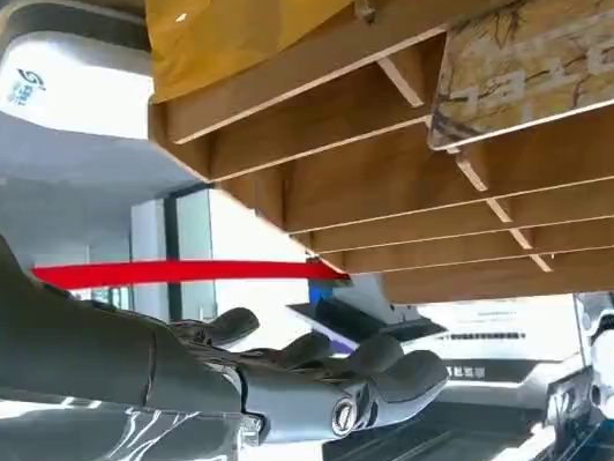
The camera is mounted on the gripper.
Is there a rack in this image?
yes
